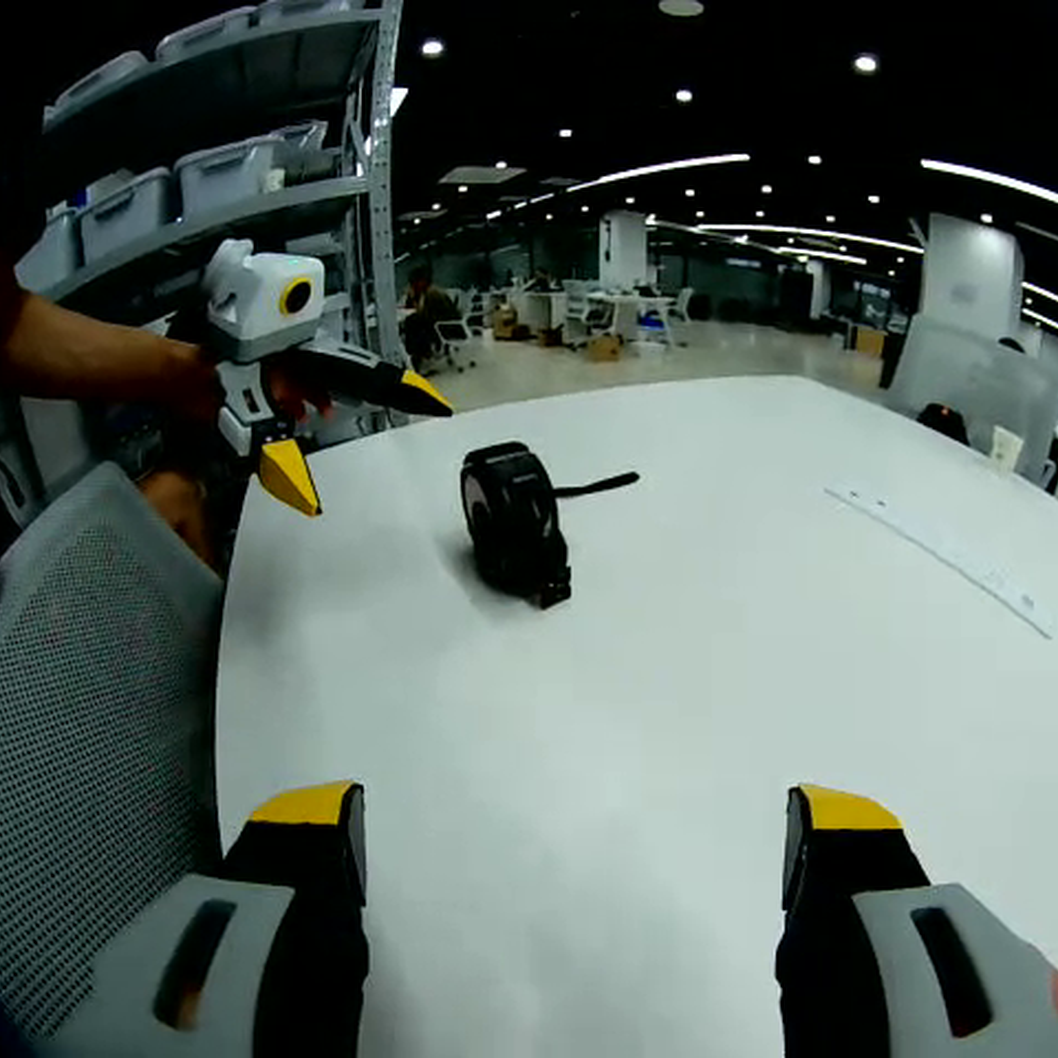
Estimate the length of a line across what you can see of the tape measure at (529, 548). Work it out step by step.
Actual size ≈ 8.2 cm
Opposite edges: (517, 596), (548, 477)
Size in pixels = sqrt((548 - 517)^2 + (596 - 477)^2) = 123 px
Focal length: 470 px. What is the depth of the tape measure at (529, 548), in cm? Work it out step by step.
Depth = focal length * actual size / size in pixels = 470 * 8.2 / 123 = 31.3 cm
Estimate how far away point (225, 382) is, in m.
0.215
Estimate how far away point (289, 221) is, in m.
0.766
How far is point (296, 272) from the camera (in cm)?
21.0
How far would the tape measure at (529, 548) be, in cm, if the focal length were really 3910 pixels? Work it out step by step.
Depth = focal length * actual size / size in pixels = 3910 * 8.2 / 123 = 260.7 cm
